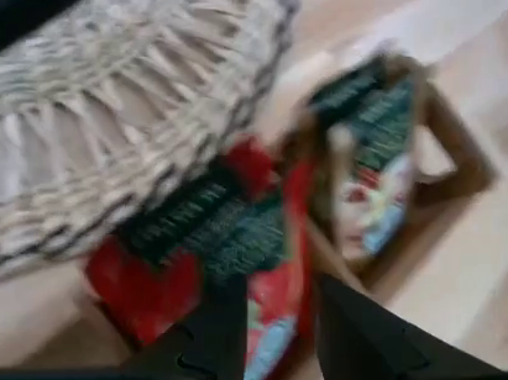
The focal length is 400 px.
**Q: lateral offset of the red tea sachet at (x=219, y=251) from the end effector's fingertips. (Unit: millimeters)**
18 mm left.

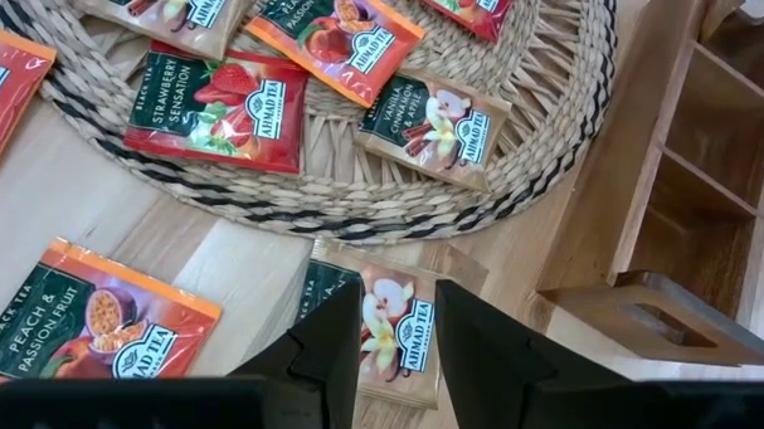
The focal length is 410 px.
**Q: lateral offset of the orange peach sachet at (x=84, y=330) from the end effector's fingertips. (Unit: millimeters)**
121 mm left.

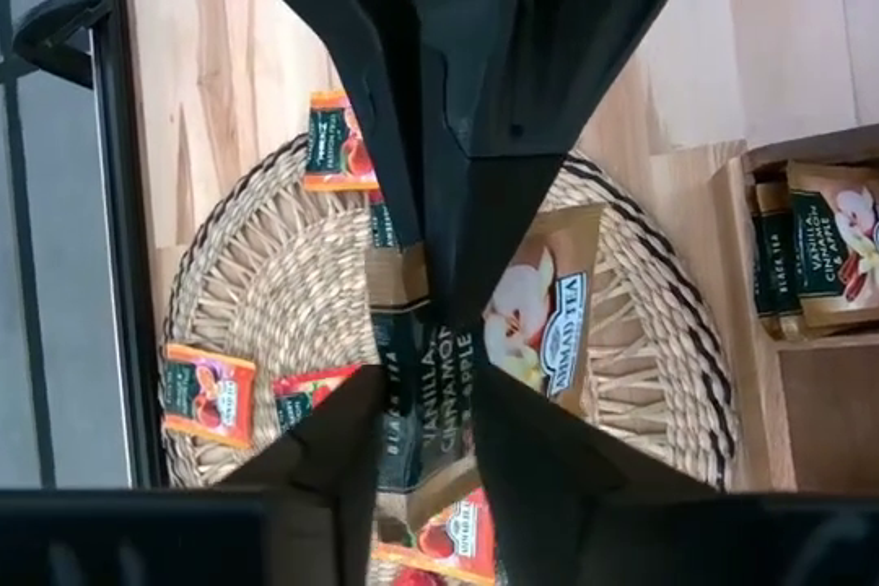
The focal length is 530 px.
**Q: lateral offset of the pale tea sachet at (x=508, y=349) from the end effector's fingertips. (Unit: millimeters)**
19 mm right.

